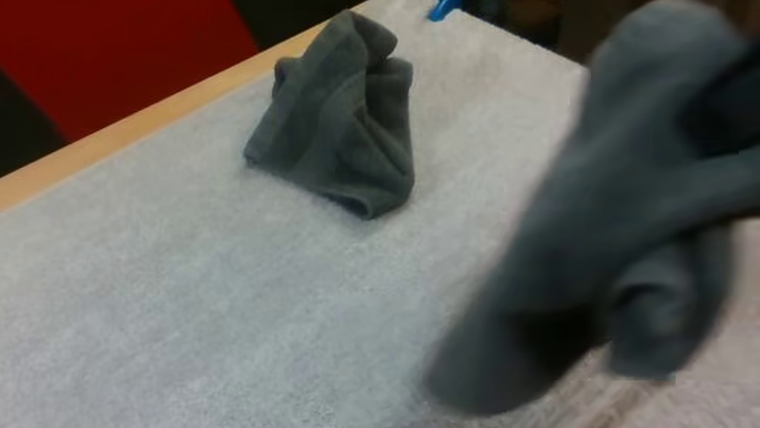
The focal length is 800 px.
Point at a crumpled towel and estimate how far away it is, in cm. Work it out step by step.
Pixel: (345, 116)
Opposite edges: (314, 191), (388, 31)
Span in pixels = √((388 - 314)² + (191 - 31)²) = 176 px
Actual span ≈ 12.4 cm
Depth = focal length × actual span / span in pixels = 800 × 12.4 / 176 = 56.4 cm
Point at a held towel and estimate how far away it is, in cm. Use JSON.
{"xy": [615, 222], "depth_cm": 25.0}
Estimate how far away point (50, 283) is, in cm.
51.1
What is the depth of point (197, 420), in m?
0.437
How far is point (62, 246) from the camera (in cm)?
53.3
